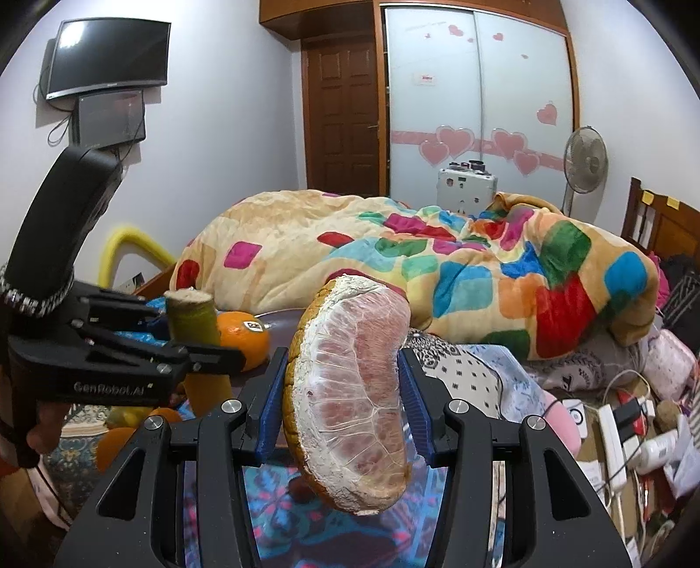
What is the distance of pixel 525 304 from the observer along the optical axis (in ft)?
1.36

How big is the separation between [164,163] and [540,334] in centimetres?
172.8

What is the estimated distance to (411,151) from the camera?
68.95 inches

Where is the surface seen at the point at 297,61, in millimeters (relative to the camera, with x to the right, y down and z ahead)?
(-459, -2360, 2021)

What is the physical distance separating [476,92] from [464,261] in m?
1.69

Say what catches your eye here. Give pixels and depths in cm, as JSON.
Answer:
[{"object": "large pomelo wedge", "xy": [355, 385], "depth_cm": 9.7}]

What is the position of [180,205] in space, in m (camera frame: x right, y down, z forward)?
(-0.953, -0.499, 1.341)

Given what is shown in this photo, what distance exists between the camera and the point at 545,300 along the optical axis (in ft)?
1.34

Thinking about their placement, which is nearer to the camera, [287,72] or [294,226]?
[294,226]

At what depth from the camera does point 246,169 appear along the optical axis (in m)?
1.87

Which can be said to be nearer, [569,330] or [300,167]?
[569,330]

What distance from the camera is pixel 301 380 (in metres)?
0.09

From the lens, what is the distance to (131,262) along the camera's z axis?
1.07m

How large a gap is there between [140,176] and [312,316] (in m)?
1.49

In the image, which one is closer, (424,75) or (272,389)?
(272,389)

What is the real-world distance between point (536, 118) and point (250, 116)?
7.133ft

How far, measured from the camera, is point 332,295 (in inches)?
4.84

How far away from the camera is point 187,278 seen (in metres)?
0.68
